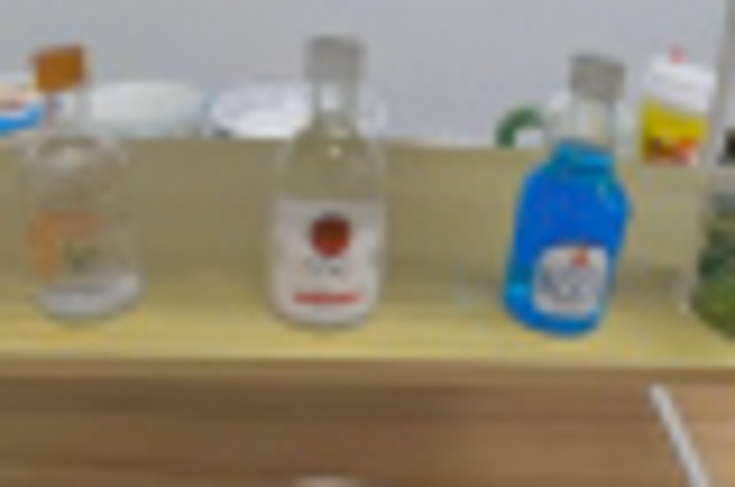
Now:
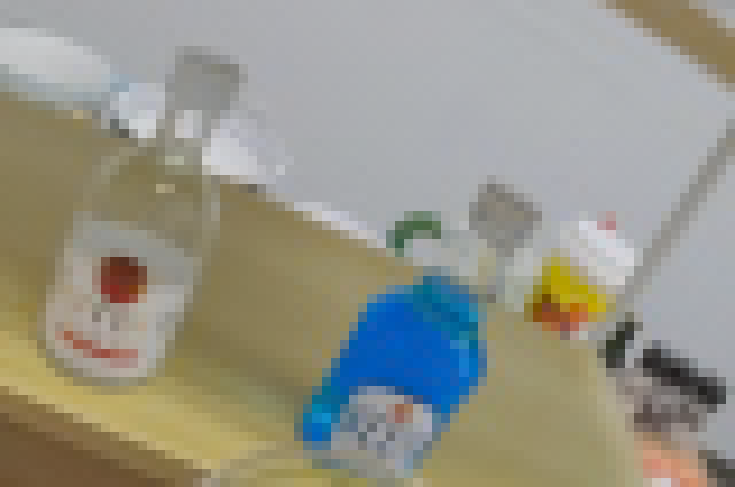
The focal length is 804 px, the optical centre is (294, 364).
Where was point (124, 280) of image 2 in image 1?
[331, 235]
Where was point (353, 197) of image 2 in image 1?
[448, 119]
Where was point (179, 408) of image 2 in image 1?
[408, 323]
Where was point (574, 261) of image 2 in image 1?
[662, 100]
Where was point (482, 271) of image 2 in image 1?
[597, 127]
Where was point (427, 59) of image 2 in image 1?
out of view
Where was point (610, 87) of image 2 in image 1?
out of view
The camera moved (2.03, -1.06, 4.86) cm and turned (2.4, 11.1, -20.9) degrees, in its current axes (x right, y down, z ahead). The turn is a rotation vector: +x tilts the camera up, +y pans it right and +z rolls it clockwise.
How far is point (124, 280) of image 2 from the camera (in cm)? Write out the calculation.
In image 1: (331, 235)
Lens distortion: small
With the camera's turn undone = (331, 235) rotated by (-2.4, -11.1, 20.9) degrees = (216, 262)
Parallax in x = 216 − 124 = 92 px
Pixels from centre = 216 − 294 = -78 px
Depth = (focal length × move right − pixels from centre × move ahead) ÷ parallax = (804 × 2.03 − (-78) × 4.86) ÷ 92 = (1632.12 − (-379.08)) ÷ 92 = 2011.2 ÷ 92 = 21.9 cm
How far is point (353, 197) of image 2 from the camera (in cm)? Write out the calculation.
In image 1: (448, 119)
Lens distortion: too large to triangulate
Depth ≈ 212.6 cm
